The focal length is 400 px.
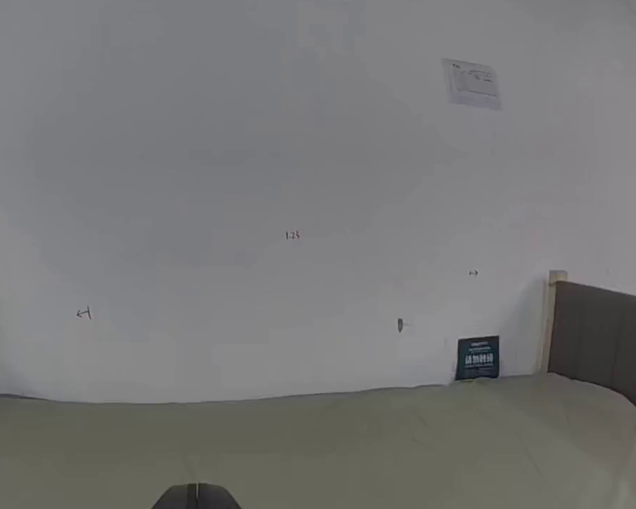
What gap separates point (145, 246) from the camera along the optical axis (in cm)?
108.3

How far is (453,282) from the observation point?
4.281ft

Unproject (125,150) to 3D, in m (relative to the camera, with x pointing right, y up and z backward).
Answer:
(-0.537, 0.323, -1.062)

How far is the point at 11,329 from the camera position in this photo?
98.6 centimetres

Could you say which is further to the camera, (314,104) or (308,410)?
(314,104)

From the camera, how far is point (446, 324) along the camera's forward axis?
4.278ft

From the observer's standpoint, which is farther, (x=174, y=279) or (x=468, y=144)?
(x=468, y=144)

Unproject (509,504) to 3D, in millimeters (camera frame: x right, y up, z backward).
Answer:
(371, -408, -585)

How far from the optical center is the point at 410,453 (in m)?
0.785

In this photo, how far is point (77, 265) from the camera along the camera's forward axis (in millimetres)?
1038

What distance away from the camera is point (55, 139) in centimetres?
101.0

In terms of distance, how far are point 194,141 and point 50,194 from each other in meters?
0.467

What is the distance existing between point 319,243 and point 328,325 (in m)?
0.247

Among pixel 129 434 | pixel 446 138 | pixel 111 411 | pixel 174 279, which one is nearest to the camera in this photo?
pixel 129 434

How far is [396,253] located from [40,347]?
1.154m

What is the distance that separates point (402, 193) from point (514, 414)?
709 millimetres

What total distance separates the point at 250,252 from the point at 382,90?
0.665 metres

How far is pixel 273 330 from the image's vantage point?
1.171 metres

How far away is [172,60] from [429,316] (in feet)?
3.657

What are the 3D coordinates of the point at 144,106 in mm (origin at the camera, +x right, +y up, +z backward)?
(-480, 454, -1070)

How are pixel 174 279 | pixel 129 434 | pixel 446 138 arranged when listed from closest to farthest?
pixel 129 434, pixel 174 279, pixel 446 138

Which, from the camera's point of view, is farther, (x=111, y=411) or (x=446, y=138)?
(x=446, y=138)

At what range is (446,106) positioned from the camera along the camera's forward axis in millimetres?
1286
